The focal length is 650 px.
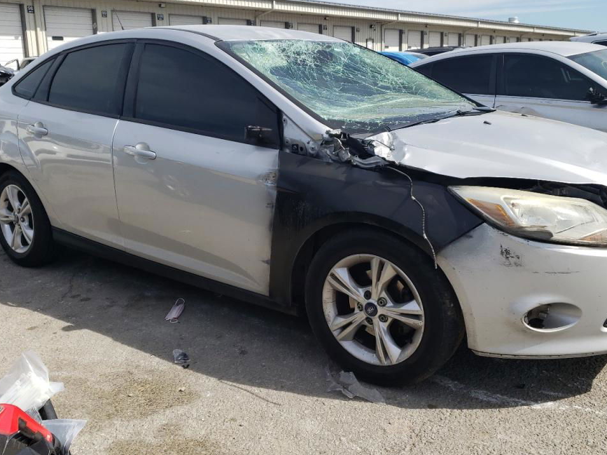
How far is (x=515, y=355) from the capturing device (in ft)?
9.23

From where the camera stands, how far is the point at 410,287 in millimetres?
2891

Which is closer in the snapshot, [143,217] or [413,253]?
[413,253]

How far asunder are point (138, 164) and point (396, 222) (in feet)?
5.53

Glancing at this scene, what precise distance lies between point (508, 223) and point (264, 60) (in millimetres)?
1690

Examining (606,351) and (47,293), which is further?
(47,293)

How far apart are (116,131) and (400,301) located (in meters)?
2.05

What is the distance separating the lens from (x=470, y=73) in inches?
279

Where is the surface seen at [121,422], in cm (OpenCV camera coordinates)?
(-80, 85, 289)

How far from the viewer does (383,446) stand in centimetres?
267

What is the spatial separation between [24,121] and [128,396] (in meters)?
2.39

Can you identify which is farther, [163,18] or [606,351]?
[163,18]

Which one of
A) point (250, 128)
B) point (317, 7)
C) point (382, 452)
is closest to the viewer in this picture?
point (382, 452)

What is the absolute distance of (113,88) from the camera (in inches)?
161

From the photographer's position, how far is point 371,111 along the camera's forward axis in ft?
11.6

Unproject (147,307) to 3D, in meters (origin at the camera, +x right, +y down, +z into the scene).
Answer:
(-0.98, 0.50, 4.16)

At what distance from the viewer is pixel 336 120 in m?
3.27

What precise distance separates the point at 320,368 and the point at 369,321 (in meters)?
0.44

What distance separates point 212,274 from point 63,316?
1.08 meters

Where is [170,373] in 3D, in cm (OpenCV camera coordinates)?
(-67, 74, 332)

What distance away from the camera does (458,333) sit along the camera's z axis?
2862 millimetres

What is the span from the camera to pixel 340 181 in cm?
302

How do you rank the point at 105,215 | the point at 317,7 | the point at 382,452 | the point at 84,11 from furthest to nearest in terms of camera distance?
the point at 317,7 > the point at 84,11 > the point at 105,215 > the point at 382,452
